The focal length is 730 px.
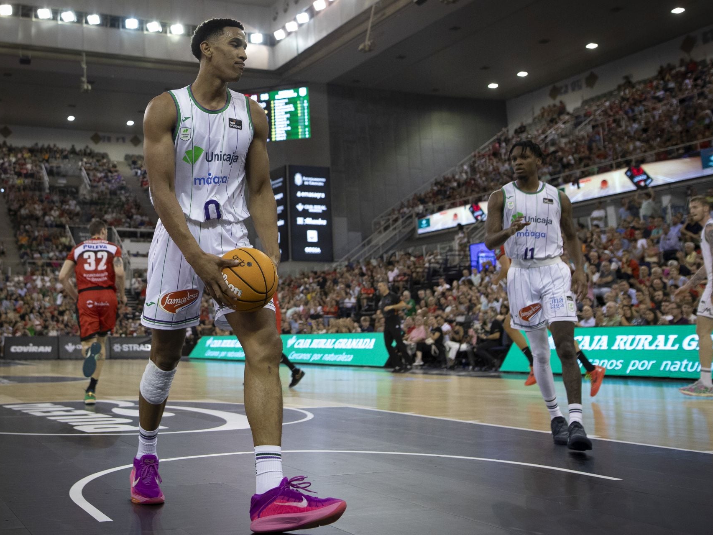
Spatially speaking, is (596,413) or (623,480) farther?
(596,413)

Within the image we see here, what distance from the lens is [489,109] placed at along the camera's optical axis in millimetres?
34647

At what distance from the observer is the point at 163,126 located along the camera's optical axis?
3.10m

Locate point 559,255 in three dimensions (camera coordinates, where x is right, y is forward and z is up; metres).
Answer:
(1.48, 5.36, 0.09)

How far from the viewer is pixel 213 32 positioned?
10.8 feet

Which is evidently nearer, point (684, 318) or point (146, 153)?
point (146, 153)

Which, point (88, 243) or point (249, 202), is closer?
point (249, 202)

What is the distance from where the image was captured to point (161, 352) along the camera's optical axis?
3257mm

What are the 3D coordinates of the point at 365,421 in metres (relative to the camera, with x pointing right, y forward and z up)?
(0.08, 6.22, -1.31)

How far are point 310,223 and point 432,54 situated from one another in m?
8.00

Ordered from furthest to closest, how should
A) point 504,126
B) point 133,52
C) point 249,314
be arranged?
point 504,126 → point 133,52 → point 249,314

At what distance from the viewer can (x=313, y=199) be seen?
28.8 metres

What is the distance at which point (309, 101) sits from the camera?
30423mm

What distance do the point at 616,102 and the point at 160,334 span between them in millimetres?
24839

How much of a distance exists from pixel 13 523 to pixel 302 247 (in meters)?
25.7

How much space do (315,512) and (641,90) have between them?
24986 mm

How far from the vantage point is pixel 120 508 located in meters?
3.06

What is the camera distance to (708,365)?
315 inches

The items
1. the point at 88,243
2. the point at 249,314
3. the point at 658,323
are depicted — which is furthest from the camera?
the point at 658,323

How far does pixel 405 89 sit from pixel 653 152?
48.1ft

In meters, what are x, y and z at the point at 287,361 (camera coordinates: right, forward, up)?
(-1.00, 10.65, -1.38)

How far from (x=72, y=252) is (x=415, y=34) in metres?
20.0

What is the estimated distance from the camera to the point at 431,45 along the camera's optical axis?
87.8 feet
